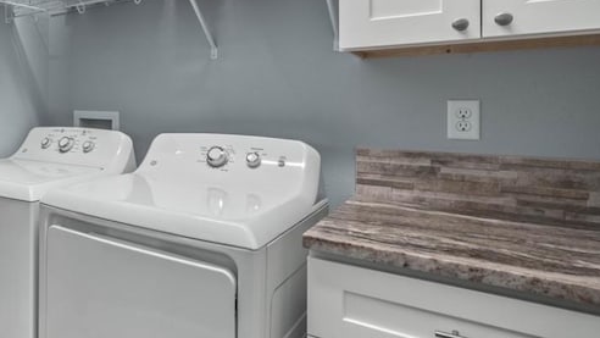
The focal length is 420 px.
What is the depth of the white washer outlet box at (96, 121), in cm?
226.6
